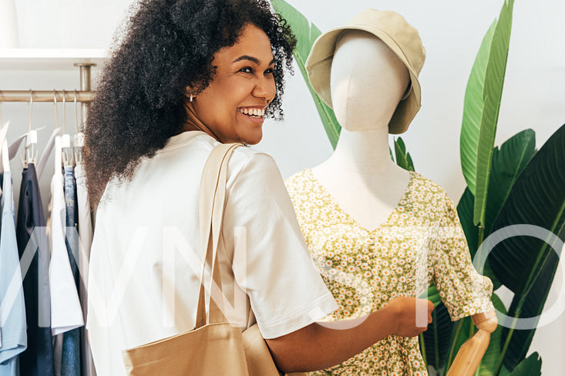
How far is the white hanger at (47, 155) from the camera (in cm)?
180.9
